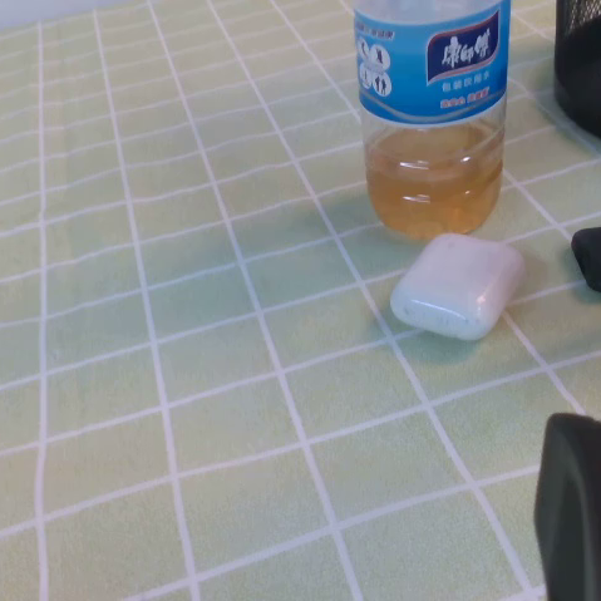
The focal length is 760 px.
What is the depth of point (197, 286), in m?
0.361
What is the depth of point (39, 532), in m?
0.268
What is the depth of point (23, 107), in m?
0.548
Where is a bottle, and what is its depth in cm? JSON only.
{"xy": [430, 54], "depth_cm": 29.4}
